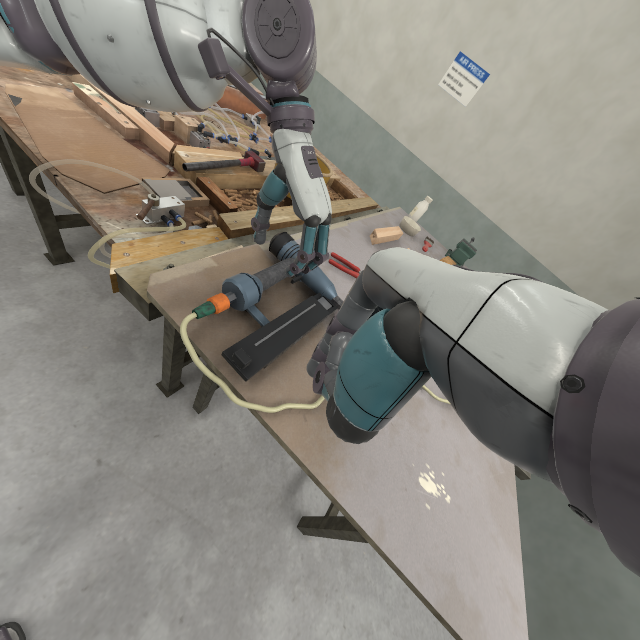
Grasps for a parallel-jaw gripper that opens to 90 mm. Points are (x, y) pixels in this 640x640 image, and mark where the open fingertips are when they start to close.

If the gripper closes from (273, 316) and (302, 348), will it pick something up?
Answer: Yes

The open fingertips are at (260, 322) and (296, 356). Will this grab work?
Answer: Yes

